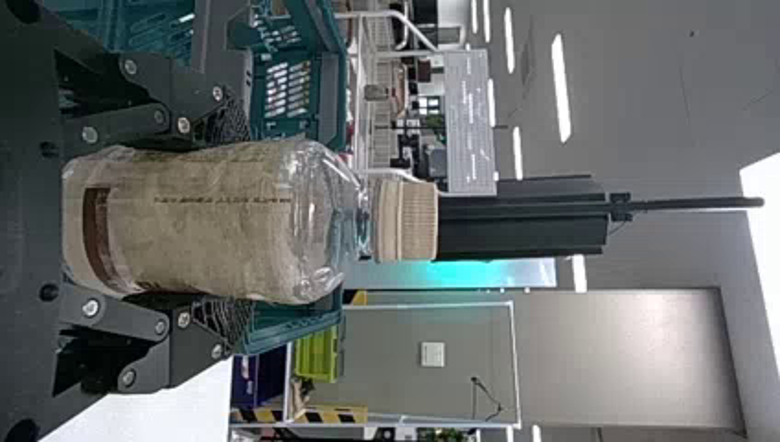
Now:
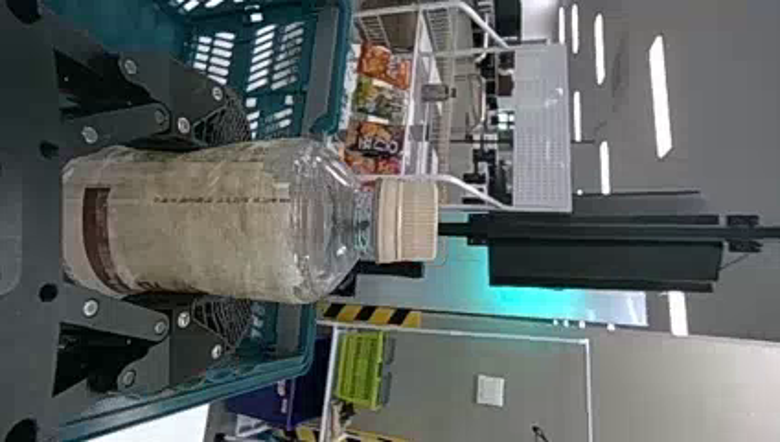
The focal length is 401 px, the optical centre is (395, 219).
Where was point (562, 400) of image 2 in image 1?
[492, 354]
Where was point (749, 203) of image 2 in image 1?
[632, 175]
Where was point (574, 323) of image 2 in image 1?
[496, 289]
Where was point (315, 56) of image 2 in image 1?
[322, 92]
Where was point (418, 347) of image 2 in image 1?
[367, 322]
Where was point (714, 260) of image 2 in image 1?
[602, 229]
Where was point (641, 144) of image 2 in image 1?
[546, 128]
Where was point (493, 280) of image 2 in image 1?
[435, 256]
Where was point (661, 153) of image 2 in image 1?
[563, 138]
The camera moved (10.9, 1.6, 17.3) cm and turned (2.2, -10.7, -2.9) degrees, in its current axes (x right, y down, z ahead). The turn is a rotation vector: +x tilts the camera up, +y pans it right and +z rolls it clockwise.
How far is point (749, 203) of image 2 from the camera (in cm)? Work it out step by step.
Match in image 1: (632, 175)
Lens distortion: small
With the camera's turn undone = (632, 175) rotated by (-2.2, 10.7, 2.9) degrees = (748, 201)
Disparity in y = 201 - 203 = -2 px, too small to triangulate
Estimated depth ≈ 252.6 cm
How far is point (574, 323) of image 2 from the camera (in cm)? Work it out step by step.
Match in image 1: (496, 289)
Lens distortion: small
With the camera's turn undone = (496, 289) rotated by (-2.2, 10.7, 2.9) degrees = (577, 318)
Disparity in y = 318 - 323 = -5 px, too small to triangulate
Estimated depth ≈ 193.3 cm
